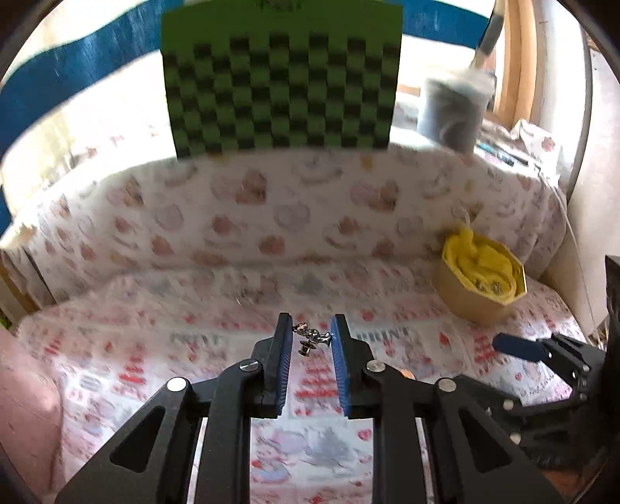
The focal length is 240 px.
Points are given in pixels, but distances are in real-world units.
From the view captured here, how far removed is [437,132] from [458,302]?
0.19 metres

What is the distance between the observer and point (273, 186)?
210 millimetres

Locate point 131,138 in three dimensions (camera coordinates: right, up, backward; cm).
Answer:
(-24.8, 16.8, -23.3)

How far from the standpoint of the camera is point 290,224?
24.1cm

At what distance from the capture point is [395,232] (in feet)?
0.85

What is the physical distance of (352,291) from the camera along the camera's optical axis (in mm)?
245

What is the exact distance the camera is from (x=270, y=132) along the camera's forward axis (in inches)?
6.13

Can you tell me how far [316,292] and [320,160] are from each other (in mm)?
129

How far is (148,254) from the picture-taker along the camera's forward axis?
24.2 cm

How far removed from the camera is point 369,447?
0.13 meters

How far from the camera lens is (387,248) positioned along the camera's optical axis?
0.899 ft

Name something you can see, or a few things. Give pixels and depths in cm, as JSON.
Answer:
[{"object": "printed bedspread", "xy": [154, 341], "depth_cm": 18.5}]

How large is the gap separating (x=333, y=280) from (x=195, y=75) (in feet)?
0.76

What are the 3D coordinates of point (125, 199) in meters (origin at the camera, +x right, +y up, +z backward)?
(-0.193, 0.063, -0.191)

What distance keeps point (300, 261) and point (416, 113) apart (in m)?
0.26

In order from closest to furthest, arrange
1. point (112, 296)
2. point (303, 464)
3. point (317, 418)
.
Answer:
point (303, 464)
point (317, 418)
point (112, 296)

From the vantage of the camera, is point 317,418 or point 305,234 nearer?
point 317,418

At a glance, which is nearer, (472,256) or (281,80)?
(281,80)
